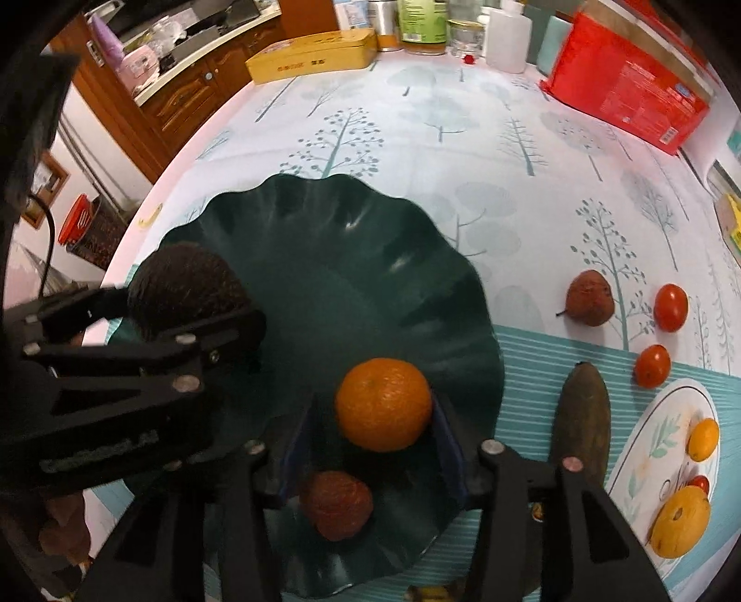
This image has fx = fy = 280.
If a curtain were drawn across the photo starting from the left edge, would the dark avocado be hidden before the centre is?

yes

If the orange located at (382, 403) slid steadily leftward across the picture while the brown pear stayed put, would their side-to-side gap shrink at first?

no

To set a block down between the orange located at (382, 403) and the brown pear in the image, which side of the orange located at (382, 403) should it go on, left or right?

right

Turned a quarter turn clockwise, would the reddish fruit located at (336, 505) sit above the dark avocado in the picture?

no

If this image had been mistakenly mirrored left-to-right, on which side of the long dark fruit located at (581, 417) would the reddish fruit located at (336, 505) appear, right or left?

right

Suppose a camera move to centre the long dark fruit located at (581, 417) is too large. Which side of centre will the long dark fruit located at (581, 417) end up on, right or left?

left

